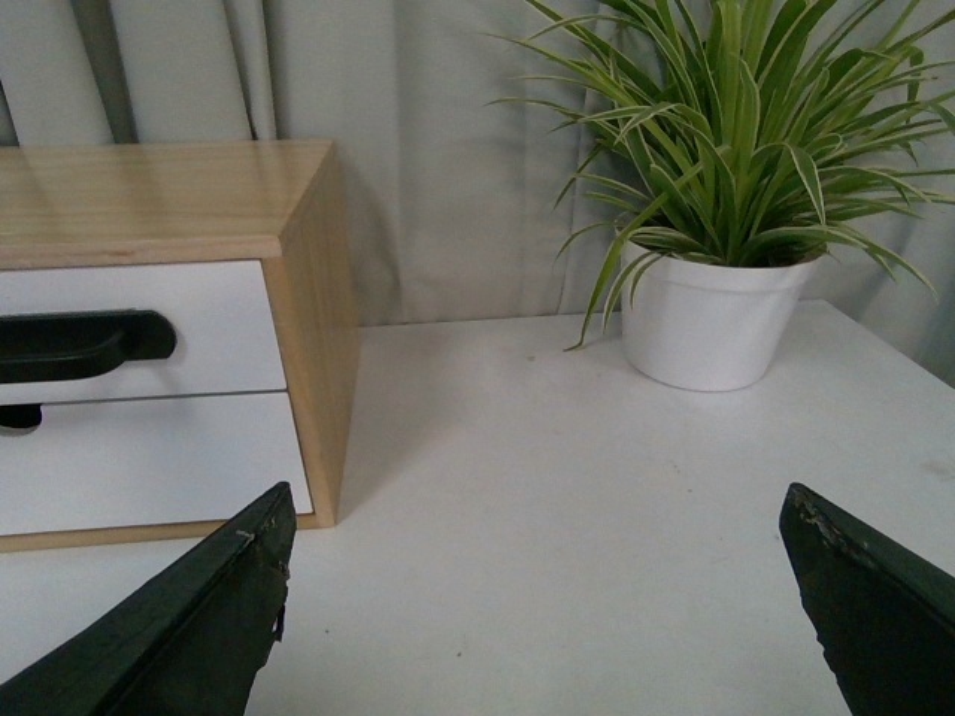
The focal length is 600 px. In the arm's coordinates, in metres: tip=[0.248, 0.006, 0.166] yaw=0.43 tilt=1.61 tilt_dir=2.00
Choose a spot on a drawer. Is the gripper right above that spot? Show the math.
Drawer: at (224, 321)
Where the gripper would land: below the image
Error right in the image ~ -0.146 m
Error up in the image ~ 0.213 m
Image right, in the arm's axes = (cos(yaw), sin(yaw)) = (cos(0.43), sin(0.43)) = (0.909, 0.417)
Image up, in the arm's axes = (-sin(yaw), cos(yaw)) = (-0.417, 0.909)
Move = error right * image right + error up * image up = -0.146 * (0.909, 0.417) + 0.213 * (-0.417, 0.909) = (-0.222, 0.133) m
Target = tip + move = (0.248, 0.006) + (-0.222, 0.133) = (0.026, 0.139) m
Length of the move = sqrt((-0.222)**2 + 0.133**2) = 0.259 m
Lined up (within 0.02 m)? 0.259 >= 0.02, so no
